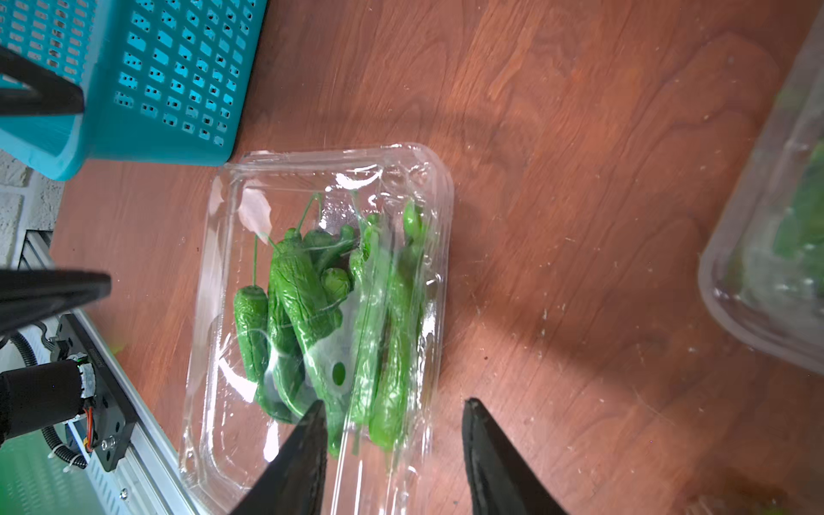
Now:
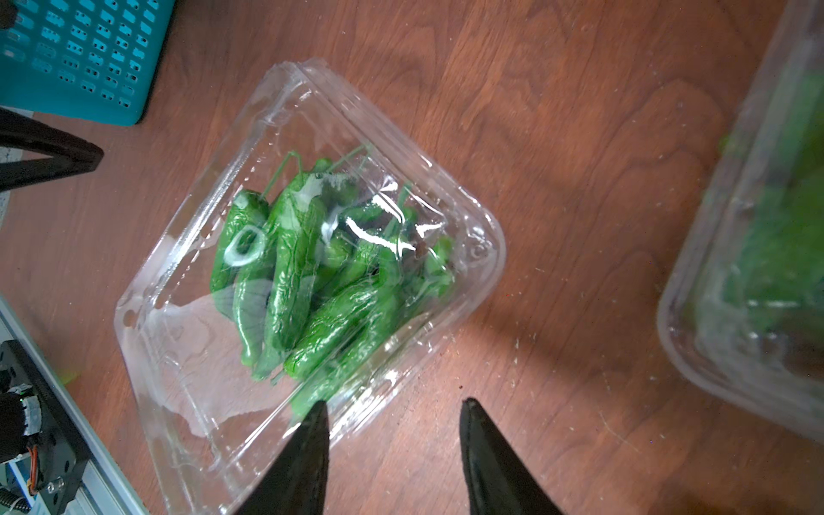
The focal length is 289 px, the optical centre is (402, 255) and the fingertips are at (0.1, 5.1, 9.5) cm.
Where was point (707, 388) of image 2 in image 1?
[758, 345]
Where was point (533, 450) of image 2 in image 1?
[560, 422]
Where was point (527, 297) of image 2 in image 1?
[556, 267]
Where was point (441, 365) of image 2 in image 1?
[466, 337]
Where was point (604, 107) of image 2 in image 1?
[643, 67]
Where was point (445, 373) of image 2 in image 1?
[469, 344]
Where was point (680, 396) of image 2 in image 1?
[721, 369]
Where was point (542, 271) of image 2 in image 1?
[572, 240]
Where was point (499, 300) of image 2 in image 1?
[527, 271]
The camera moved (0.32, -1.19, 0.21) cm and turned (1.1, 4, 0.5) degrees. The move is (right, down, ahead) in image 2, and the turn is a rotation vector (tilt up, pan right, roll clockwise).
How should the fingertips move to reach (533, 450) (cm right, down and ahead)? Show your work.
In image 1: (560, 422)
Lens distortion: small
With the camera's turn undone = (560, 422) rotated by (-1.1, -4, -0.5) degrees = (538, 422)
Shift in y = 422 − 450 = -28 px
Pixels from centre = 422 − 255 = 167 px
Depth = (focal length × move down − pixels from centre × move ahead) ÷ shift = (289 × (-1.19) − 167 × 0.21) ÷ (-28) = (-343.91 − 35.07) ÷ (-28) = -378.98 ÷ (-28) = 13.5 cm
Right of the camera ≈ 6.2 cm
Down from the camera ≈ 8.5 cm
Offset = (right, down, depth) − fingertips = (6.2, 8.5, 13.5) − (0.1, 5.1, 9.5) = (6.1, 3.4, 4.0) cm
Between the fingers? no
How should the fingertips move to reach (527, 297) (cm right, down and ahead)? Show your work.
In image 1: (556, 267)
Lens distortion: small, but non-square pixels can throw off triangulation
Depth by eye ≈ 14.5 cm
Right of the camera = (x − centre x) × depth ÷ focal length = (527 − 402) × 14.5 ÷ 289 = 6.3 cm
Down from the camera = (y − centre y) × depth ÷ focal length = (297 − 255) × 14.5 ÷ 289 = 2.1 cm
Offset = (right, down, depth) − fingertips = (6.3, 2.1, 14.5) − (0.1, 5.1, 9.5) = (6.2, -3.0, 5.0) cm
Between the fingers? no
